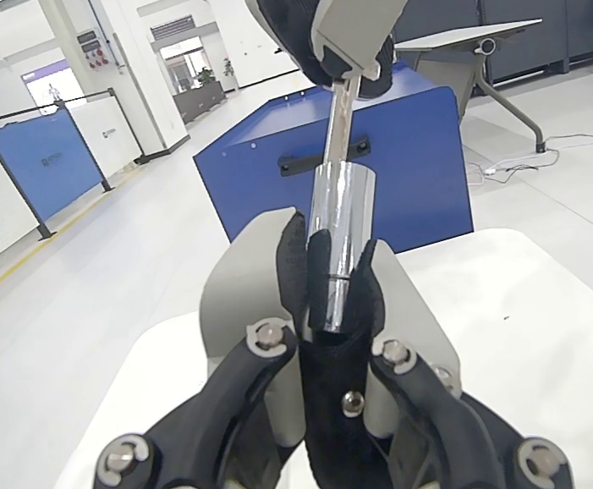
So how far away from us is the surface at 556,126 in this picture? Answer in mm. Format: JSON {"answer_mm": 2608}
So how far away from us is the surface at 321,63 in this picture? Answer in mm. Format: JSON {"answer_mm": 128}
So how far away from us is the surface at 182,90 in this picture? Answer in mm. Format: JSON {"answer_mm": 7253}
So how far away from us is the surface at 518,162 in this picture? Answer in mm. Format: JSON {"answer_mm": 2318}
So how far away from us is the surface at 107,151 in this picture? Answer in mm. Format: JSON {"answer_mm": 5516}
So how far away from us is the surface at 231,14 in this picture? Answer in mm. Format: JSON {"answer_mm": 6904}
